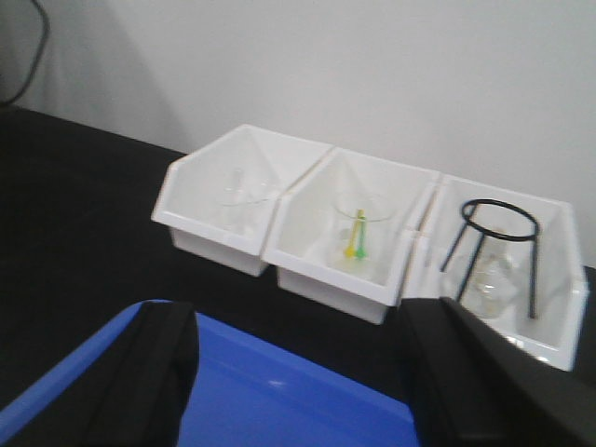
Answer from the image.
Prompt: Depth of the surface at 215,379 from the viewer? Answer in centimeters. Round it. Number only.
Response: 45

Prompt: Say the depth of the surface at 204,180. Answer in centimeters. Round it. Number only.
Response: 65

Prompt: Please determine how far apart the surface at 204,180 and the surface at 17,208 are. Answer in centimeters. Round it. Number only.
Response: 32

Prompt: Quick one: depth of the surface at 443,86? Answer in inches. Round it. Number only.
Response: 25

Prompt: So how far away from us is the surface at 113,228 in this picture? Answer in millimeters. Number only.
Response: 692

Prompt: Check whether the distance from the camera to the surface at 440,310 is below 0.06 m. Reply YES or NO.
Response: NO

